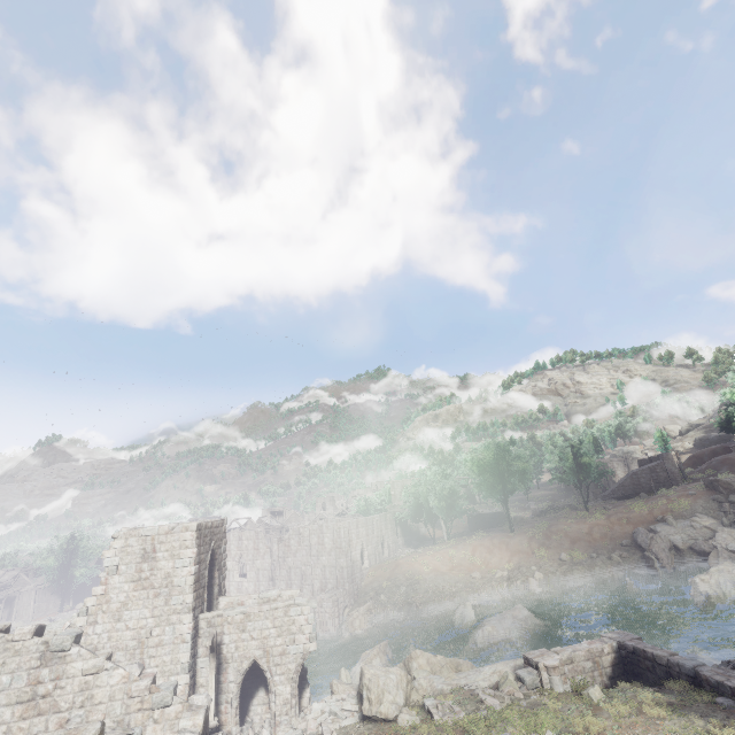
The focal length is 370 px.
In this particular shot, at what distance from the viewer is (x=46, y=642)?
13.5 meters

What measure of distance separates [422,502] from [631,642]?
41564 millimetres

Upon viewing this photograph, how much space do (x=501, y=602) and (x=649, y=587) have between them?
45.5 ft

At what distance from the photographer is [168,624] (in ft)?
59.6

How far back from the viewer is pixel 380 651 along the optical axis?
91.8ft

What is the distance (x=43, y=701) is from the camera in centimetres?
1295

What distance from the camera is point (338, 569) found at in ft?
143

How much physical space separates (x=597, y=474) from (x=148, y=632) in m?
55.3

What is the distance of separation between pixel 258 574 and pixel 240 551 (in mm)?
4244

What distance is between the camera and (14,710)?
41.7ft

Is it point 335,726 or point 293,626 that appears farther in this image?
point 293,626

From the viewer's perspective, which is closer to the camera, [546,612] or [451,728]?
[451,728]

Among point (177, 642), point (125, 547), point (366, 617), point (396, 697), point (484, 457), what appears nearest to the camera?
point (396, 697)

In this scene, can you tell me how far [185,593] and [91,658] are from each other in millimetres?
5165

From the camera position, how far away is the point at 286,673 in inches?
739

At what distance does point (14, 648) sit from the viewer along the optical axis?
13.3m

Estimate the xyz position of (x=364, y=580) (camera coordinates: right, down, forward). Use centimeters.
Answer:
(-36, 2706, 4669)

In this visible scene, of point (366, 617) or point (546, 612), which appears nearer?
point (546, 612)

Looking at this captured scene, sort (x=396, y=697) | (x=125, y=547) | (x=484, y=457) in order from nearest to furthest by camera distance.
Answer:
(x=396, y=697)
(x=125, y=547)
(x=484, y=457)

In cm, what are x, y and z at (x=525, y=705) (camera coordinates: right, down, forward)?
(666, 1427, 1551)

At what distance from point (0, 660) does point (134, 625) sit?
5676mm

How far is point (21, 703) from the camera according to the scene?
12.8 m

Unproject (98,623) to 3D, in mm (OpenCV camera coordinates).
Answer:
(-13168, 12494, 17969)
